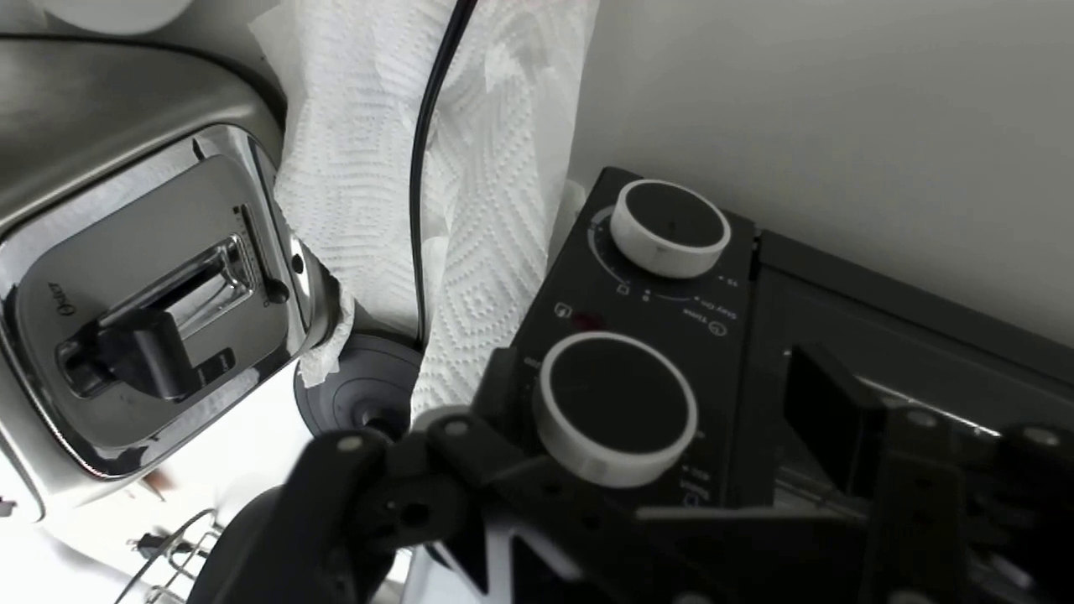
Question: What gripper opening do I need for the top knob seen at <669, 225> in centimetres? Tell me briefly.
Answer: About 4.0 cm across.

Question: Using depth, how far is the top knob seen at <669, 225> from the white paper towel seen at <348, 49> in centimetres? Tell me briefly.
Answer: 16.1 cm or so.

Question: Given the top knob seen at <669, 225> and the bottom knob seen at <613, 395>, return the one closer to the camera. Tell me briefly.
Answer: That would be the bottom knob.

